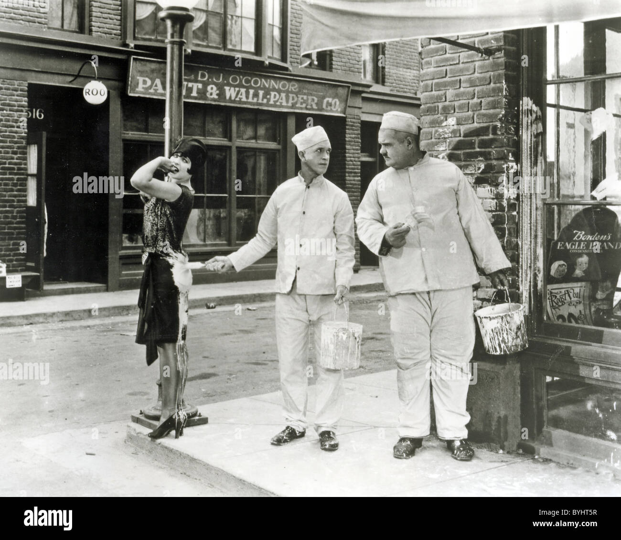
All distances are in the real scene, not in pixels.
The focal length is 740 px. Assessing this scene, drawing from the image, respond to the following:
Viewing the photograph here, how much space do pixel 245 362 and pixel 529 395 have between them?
438cm

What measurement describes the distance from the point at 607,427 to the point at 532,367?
58cm

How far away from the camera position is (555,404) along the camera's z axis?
4.96m

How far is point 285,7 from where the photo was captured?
54.6ft

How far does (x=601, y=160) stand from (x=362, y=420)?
254cm

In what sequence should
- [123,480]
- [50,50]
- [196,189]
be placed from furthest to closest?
[196,189] → [50,50] → [123,480]

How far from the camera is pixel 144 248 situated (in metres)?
5.21

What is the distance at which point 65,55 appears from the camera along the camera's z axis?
43.1ft

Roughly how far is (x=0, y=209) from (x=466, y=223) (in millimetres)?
10123

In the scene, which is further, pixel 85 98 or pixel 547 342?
pixel 85 98

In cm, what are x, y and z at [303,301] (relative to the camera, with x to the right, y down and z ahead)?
(-5, 22, 511)

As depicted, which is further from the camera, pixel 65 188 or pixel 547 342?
pixel 65 188

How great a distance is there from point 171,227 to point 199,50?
1048 cm

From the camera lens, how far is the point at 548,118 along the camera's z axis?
496 cm

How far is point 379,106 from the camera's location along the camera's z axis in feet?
63.1

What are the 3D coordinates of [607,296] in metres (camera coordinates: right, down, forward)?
(1.96, 0.17, 4.91)

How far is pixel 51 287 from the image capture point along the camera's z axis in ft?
43.5

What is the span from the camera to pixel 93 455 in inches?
206

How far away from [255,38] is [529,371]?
42.2ft

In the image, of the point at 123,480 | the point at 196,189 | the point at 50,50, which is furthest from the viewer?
the point at 196,189

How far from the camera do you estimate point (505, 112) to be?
16.1ft

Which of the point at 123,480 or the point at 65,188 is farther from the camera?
the point at 65,188

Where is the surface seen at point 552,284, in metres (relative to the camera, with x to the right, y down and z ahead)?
(1.63, 0.09, 5.02)
